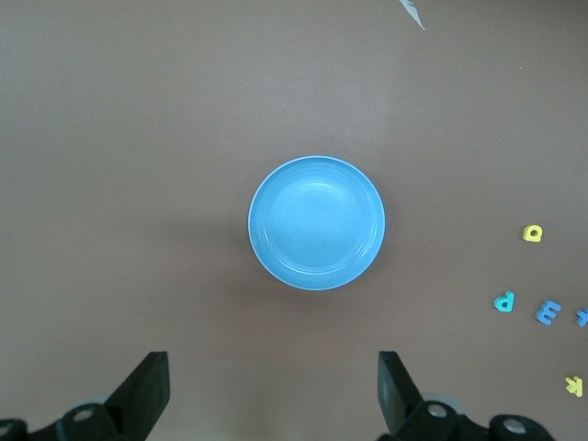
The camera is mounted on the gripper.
(1) Need depth of the spot at <250, 264> from the camera.
A. 54.8cm
B. 13.7cm
C. 6.8cm
D. 27.4cm
Solution: A
(2) Need depth of the spot at <313, 107> from the camera.
A. 34.4cm
B. 50.5cm
Solution: B
(3) Need depth of the spot at <78, 252> from the camera.
A. 30.3cm
B. 54.5cm
C. 97.8cm
Solution: B
(4) Need depth of the spot at <31, 112> from the camera.
A. 50.6cm
B. 109.4cm
C. 236.6cm
D. 23.4cm
Solution: A
(5) Need depth of the spot at <265, 276> from the camera.
A. 32.4cm
B. 93.8cm
C. 55.1cm
D. 159.6cm
Solution: C
(6) Need depth of the spot at <70, 155> from the camera.
A. 51.8cm
B. 94.4cm
C. 313.8cm
D. 172.1cm
Solution: A
